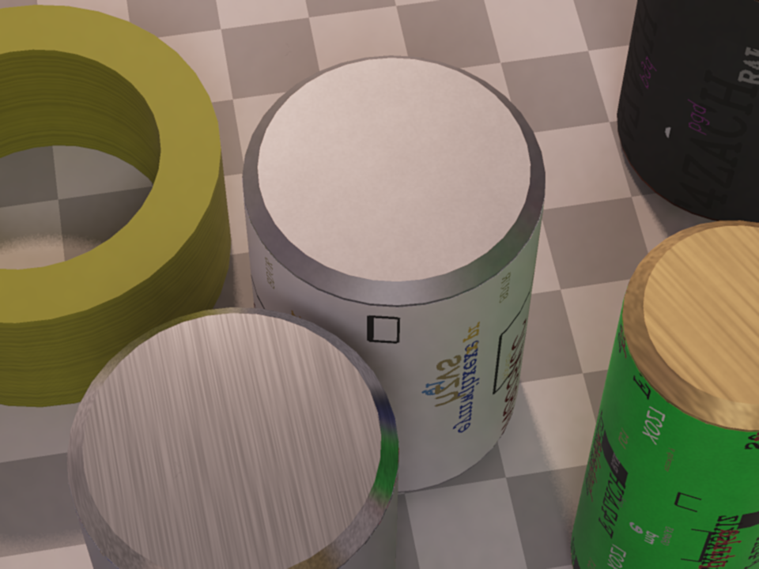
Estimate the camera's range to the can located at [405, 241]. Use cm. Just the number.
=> 45.0
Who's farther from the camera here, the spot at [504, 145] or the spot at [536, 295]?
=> spot at [536, 295]
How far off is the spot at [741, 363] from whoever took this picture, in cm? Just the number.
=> 40.6
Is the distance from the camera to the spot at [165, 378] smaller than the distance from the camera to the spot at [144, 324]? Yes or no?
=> yes
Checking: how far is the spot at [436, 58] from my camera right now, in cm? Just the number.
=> 61.9
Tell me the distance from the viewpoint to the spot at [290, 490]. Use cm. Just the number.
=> 41.6
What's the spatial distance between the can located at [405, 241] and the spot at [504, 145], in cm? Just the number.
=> 3.7
